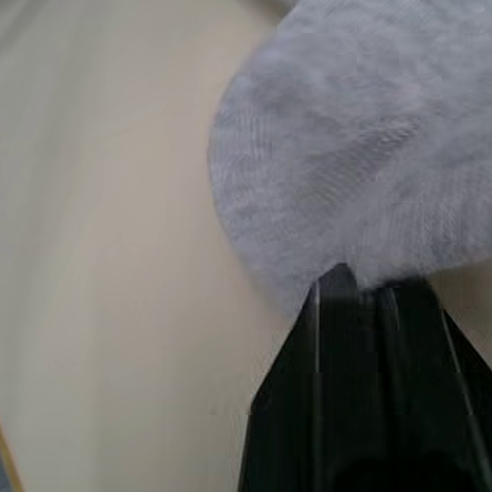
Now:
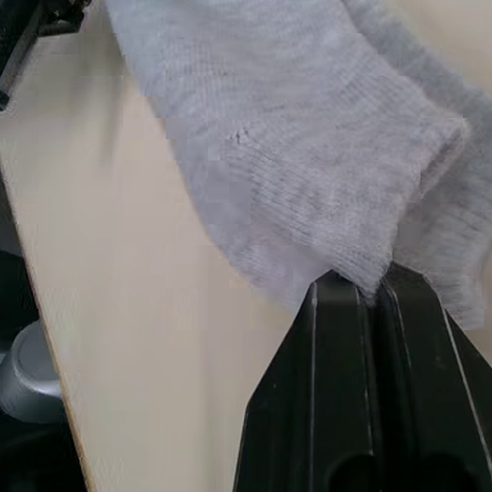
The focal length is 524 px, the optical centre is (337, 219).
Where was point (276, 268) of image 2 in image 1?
moved
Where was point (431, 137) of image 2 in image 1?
moved
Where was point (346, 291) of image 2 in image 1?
on the gripper
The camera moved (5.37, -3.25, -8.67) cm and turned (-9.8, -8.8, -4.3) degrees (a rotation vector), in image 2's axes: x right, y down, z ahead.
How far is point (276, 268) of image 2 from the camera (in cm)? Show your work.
In image 1: it moved, so can't triangulate
Depth by eye ≈ 10.4 cm
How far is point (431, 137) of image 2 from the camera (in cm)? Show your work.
In image 1: it moved, so can't triangulate
Depth by eye ≈ 11.6 cm
